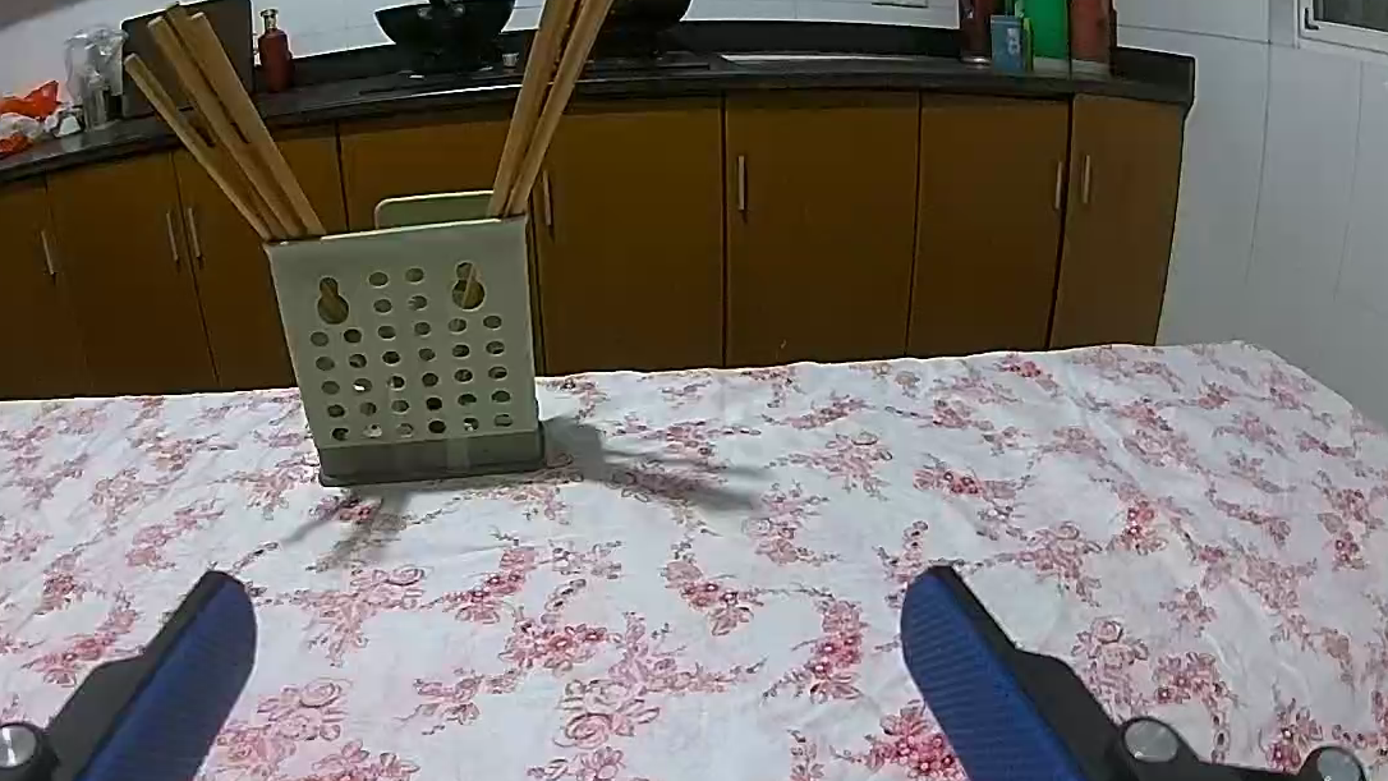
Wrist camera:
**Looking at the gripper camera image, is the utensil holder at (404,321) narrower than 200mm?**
Yes.

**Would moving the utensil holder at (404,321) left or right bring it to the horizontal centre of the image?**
Right.

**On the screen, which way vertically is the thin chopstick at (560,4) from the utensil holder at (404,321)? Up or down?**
Up.

